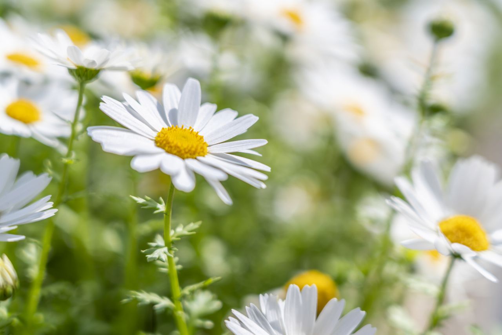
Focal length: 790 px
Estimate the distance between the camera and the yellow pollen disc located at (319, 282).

21.8 cm

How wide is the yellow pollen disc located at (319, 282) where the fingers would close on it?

1.3 cm

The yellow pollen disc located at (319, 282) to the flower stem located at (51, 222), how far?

7.4 cm

